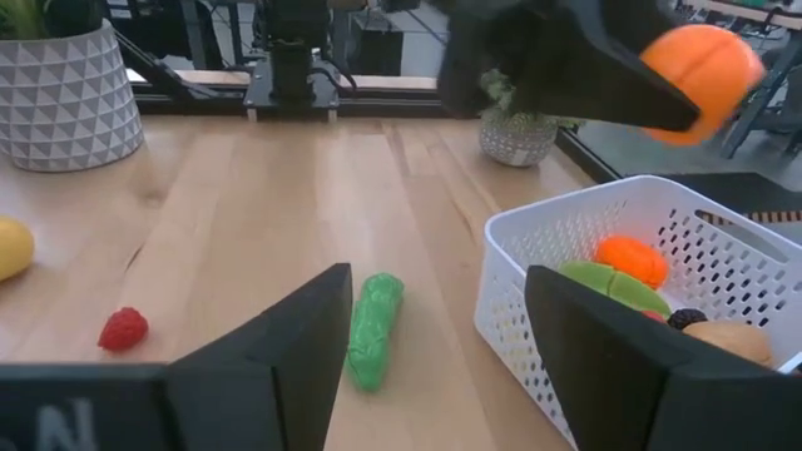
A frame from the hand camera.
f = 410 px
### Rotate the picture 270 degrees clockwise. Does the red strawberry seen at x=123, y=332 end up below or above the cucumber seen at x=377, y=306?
Below

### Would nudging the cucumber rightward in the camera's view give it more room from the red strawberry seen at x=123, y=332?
Yes

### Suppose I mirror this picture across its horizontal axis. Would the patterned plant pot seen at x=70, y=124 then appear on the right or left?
Left

